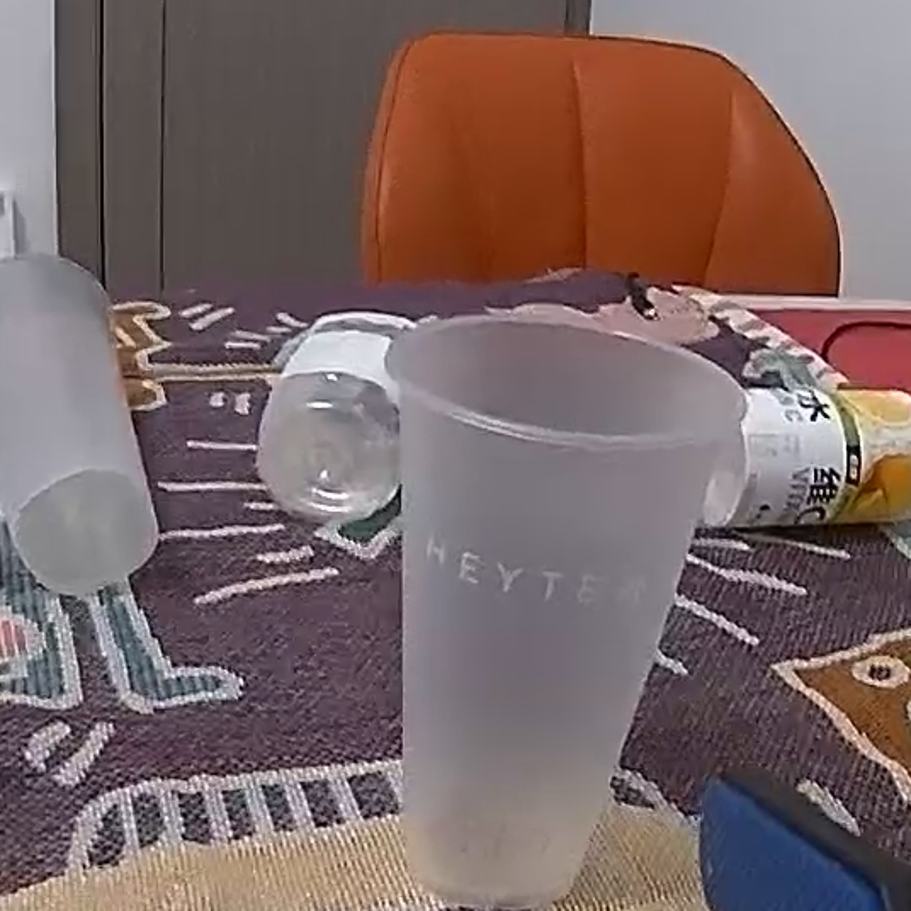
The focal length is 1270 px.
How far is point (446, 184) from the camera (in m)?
1.040
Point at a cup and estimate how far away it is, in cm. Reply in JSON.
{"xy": [561, 456], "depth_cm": 26.4}
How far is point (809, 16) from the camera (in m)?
1.445
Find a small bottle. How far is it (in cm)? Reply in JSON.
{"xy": [325, 441], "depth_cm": 52.2}
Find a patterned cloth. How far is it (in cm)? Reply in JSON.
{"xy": [165, 908], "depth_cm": 33.4}
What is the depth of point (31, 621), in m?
0.463
